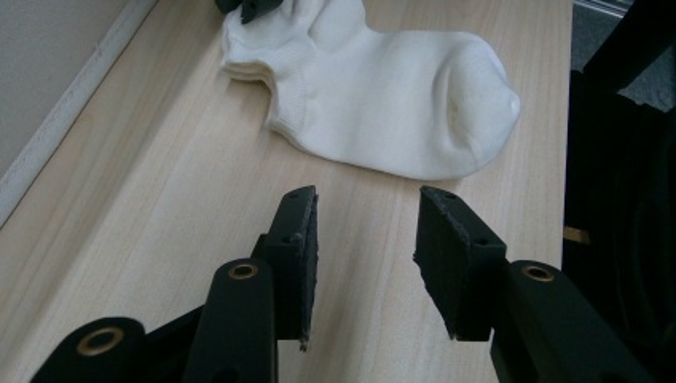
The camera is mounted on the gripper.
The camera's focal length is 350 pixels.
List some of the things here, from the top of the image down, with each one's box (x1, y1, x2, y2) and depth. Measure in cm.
- white sock: [223, 0, 520, 180], 18.4 cm
- black fabric: [564, 72, 676, 380], 25.6 cm

